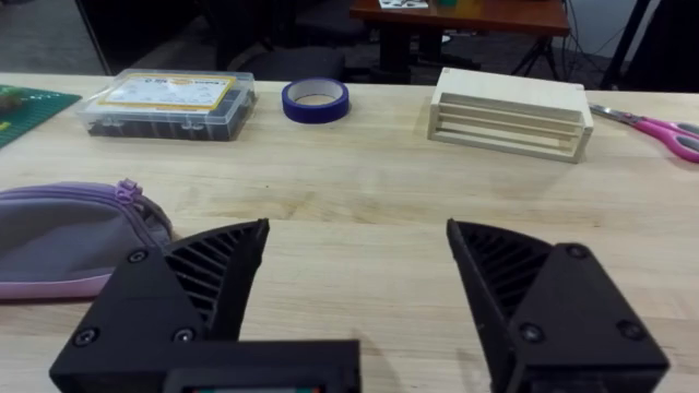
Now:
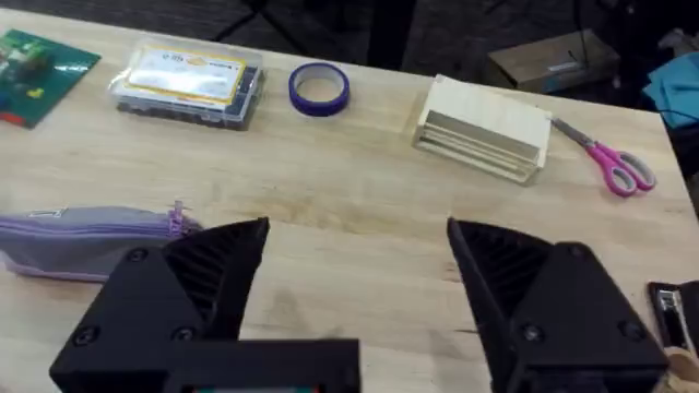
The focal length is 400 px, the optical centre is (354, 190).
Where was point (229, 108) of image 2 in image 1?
[213, 112]
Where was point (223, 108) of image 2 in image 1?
[206, 112]
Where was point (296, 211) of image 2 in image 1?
[294, 207]
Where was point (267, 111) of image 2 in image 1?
[258, 124]
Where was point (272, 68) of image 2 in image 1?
[265, 91]
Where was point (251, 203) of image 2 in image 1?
[238, 203]
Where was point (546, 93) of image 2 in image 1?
hidden
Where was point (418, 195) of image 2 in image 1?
[446, 181]
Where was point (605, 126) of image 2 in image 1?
[645, 107]
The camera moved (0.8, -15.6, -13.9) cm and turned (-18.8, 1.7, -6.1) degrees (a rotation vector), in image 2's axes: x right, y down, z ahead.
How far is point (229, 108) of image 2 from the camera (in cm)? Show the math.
Match in image 1: (213, 112)
Lens distortion: small
Corrected for the turn = (213, 112) rotated by (18.8, -1.7, 6.1) degrees = (197, -60)
Parallax in y = -60 − 108 = -168 px
Pixels from centre = -60 − 190 = -250 px
Depth = (focal length × move down − pixels from centre × move ahead) ÷ parallax = (400 × (-15.6) − (-250) × (-13.9)) ÷ (-168) = (-6240 − 3475) ÷ (-168) = -9715 ÷ (-168) = 57.8 cm
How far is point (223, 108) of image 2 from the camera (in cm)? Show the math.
Match in image 1: (206, 112)
Lens distortion: small
Corrected for the turn = (206, 112) rotated by (18.8, -1.7, 6.1) degrees = (189, -61)
Parallax in y = -61 − 108 = -169 px
Pixels from centre = -61 − 190 = -251 px
Depth = (focal length × move down − pixels from centre × move ahead) ÷ parallax = (400 × (-15.6) − (-251) × (-13.9)) ÷ (-169) = (-6240 − 3488.9) ÷ (-169) = -9728.9 ÷ (-169) = 57.6 cm
